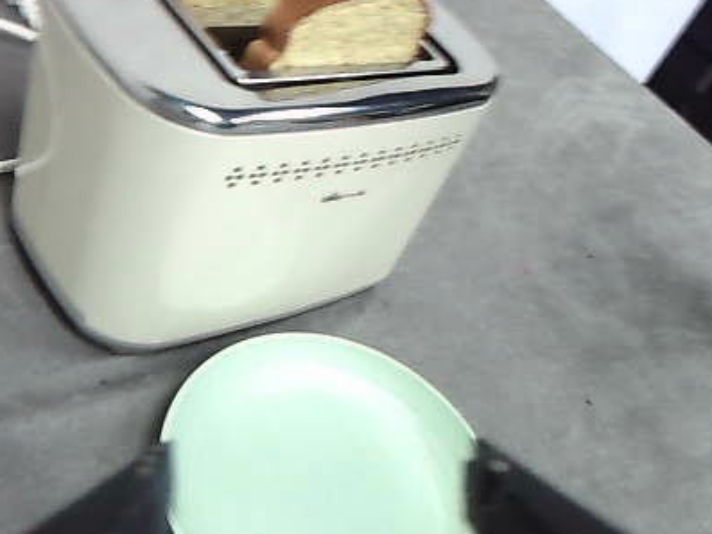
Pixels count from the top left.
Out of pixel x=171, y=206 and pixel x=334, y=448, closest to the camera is pixel x=171, y=206.
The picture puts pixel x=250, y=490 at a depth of seventeen inches.
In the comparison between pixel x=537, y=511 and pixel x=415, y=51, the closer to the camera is pixel x=537, y=511.
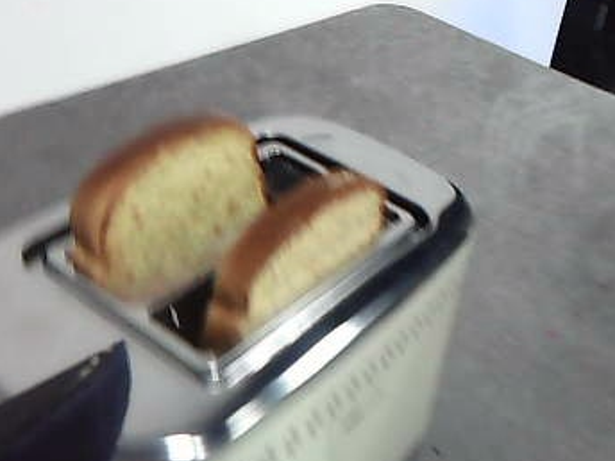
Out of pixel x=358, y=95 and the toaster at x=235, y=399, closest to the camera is the toaster at x=235, y=399.
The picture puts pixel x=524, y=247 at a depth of twenty-eight inches.
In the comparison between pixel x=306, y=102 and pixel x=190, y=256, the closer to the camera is pixel x=190, y=256.
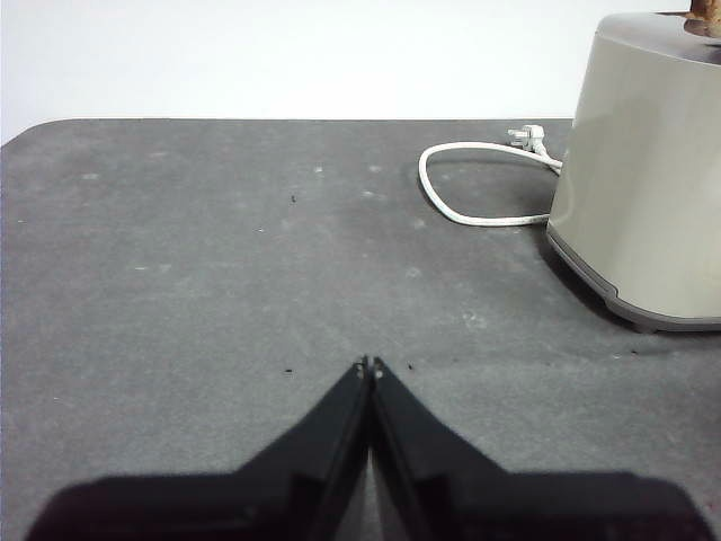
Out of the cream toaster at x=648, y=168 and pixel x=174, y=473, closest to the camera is pixel x=174, y=473.
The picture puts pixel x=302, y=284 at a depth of fifteen inches.
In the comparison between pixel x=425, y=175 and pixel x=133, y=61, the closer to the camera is pixel x=425, y=175.
